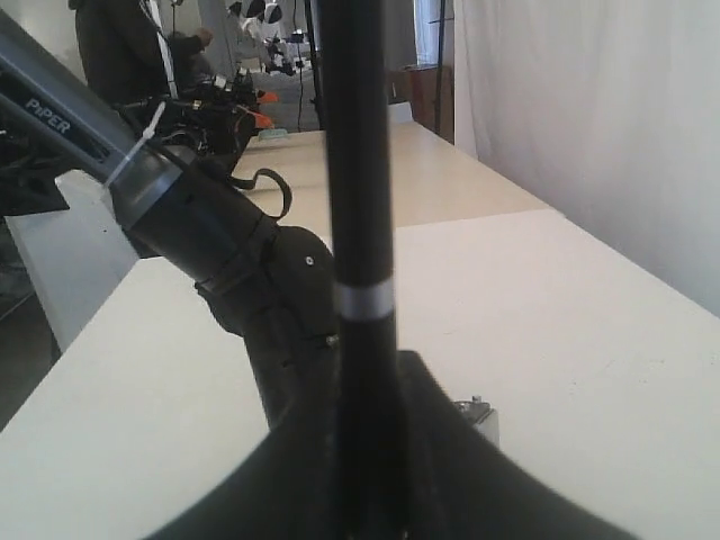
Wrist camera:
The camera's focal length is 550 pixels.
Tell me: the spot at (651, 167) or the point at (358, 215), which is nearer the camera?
point at (358, 215)

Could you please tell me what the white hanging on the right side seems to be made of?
It seems to be made of fabric.

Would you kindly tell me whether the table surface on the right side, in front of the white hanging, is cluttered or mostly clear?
That part of the table is mostly clear.

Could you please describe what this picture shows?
A dark robot arm reaches over a pale tabletop, with a blurry dark object close to the camera, a white curtain on the right, and a person in dark clothing and other equipment in the background.

